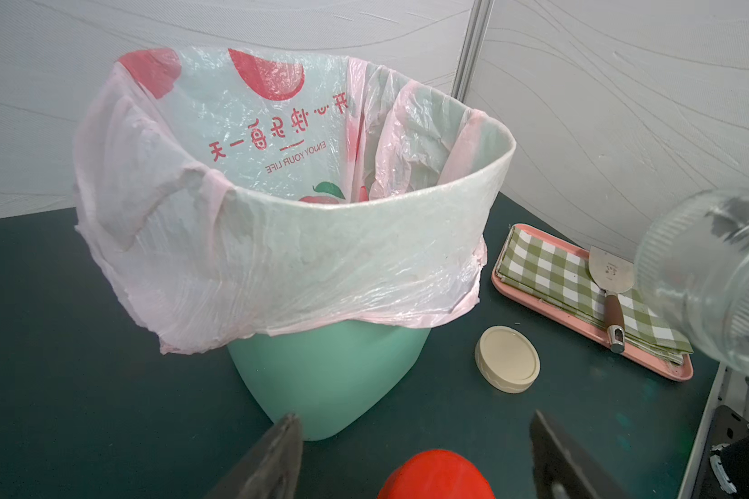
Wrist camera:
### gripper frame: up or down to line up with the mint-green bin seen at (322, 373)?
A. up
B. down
B. down

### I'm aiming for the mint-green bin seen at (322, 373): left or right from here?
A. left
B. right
A. left

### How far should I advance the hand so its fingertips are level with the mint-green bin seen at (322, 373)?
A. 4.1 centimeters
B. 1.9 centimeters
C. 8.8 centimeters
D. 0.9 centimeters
C. 8.8 centimeters

